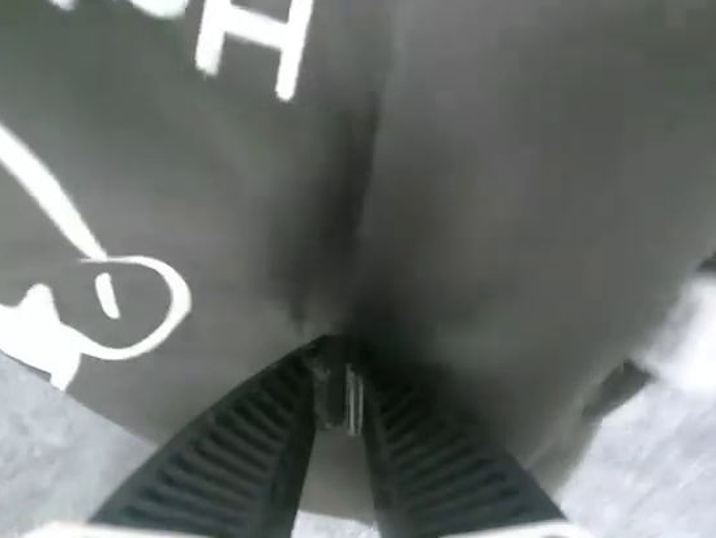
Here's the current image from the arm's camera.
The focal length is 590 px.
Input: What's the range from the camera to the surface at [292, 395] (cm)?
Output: roughly 11.2 cm
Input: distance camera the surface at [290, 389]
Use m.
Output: roughly 0.114 m
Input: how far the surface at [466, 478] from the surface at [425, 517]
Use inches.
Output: roughly 0.4 in
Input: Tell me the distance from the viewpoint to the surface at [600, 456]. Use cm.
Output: roughly 22.7 cm
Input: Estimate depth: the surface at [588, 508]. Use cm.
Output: roughly 23.8 cm
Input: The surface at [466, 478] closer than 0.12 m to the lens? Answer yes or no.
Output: yes
